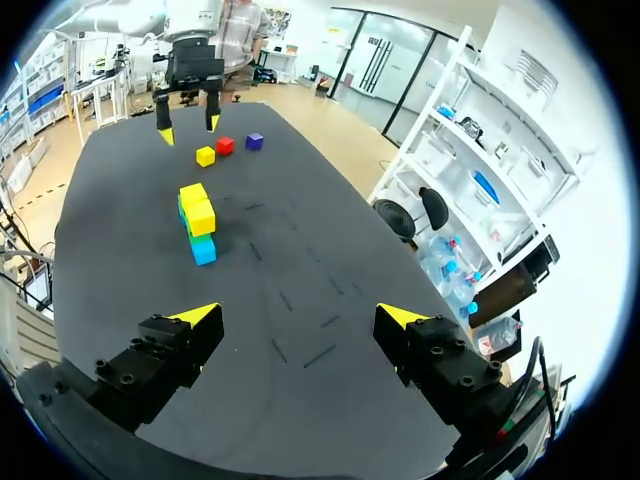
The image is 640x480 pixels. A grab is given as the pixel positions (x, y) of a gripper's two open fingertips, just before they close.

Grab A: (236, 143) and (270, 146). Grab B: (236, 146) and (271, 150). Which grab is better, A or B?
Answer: A

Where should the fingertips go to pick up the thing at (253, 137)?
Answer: [[240, 145], [267, 143]]

